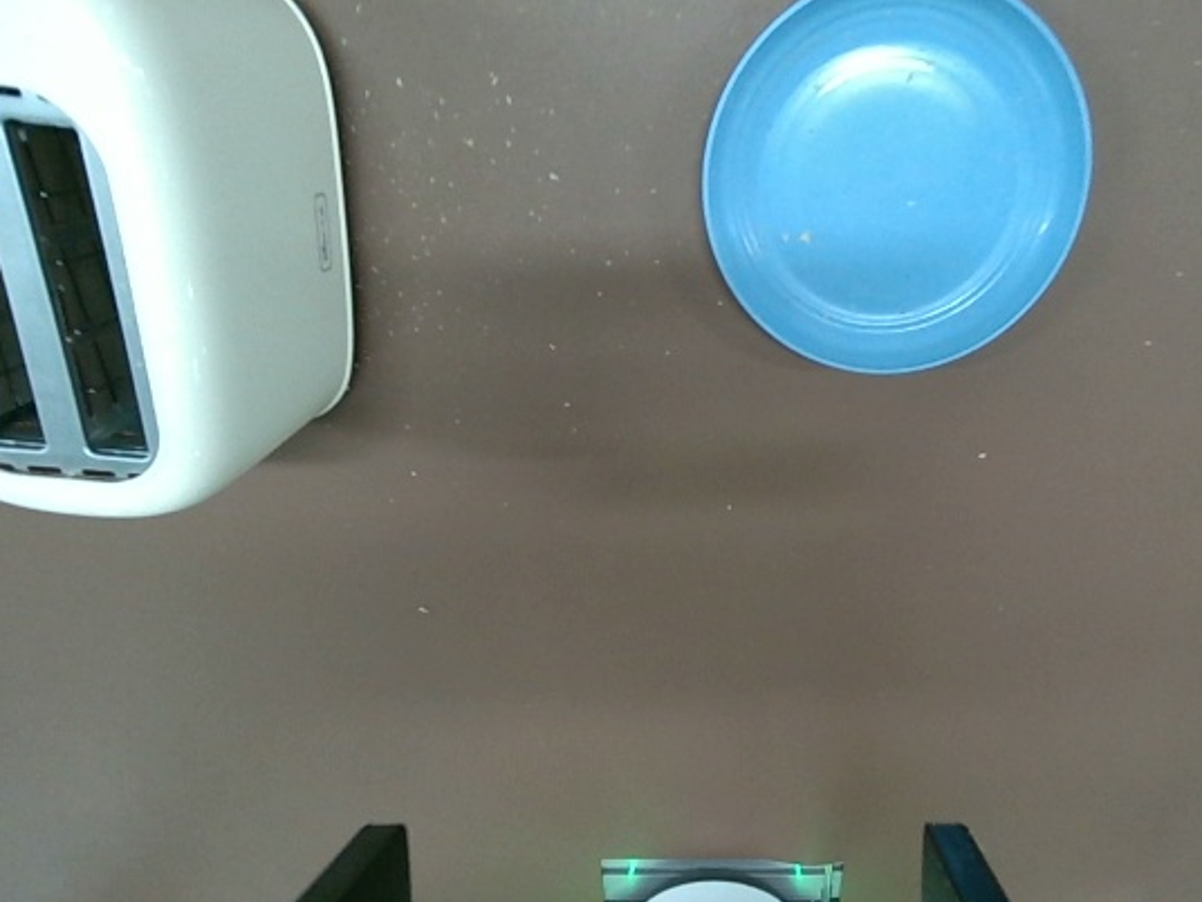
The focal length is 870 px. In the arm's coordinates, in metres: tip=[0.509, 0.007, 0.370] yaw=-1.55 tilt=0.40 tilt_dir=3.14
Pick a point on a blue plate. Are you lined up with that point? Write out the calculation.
Blue plate: pixel (900, 155)
Where the gripper would land: (707, 309)
Offset right in the picture ≈ 0.104 m
Offset up in the picture ≈ 0.080 m
Picture right, in the arm's axes = (cos(yaw), sin(yaw)) = (cos(-1.55), sin(-1.55)) = (0.021, -1.000)
Picture up, in the arm's axes = (-sin(yaw), cos(yaw)) = (1.000, 0.021)
Move = offset right * picture right + offset up * picture up = 0.104 * (0.021, -1.000) + 0.080 * (1.000, 0.021) = (0.082, -0.102) m
New position = tip + move = (0.509, 0.007) + (0.082, -0.102) = (0.591, -0.095) m
Distance to move = sqrt(0.082^2 + (-0.102)^2) = 0.131 m
Lined up (within 0.02 m)? 0.131 >= 0.02, so no
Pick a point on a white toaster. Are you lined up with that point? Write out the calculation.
White toaster: pixel (176, 301)
Where the gripper would land: (707, 309)
Offset right in the picture ≈ -0.200 m
Offset up in the picture ≈ 0.051 m
Picture right, in the arm's axes = (cos(yaw), sin(yaw)) = (cos(-1.55), sin(-1.55)) = (0.021, -1.000)
Picture up, in the arm's axes = (-sin(yaw), cos(yaw)) = (1.000, 0.021)
Move = offset right * picture right + offset up * picture up = -0.200 * (0.021, -1.000) + 0.051 * (1.000, 0.021) = (0.047, 0.201) m
New position = tip + move = (0.509, 0.007) + (0.047, 0.201) = (0.556, 0.208) m
Distance to move = sqrt(0.047^2 + 0.201^2) = 0.206 m
Lined up (within 0.02 m)? 0.206 >= 0.02, so no
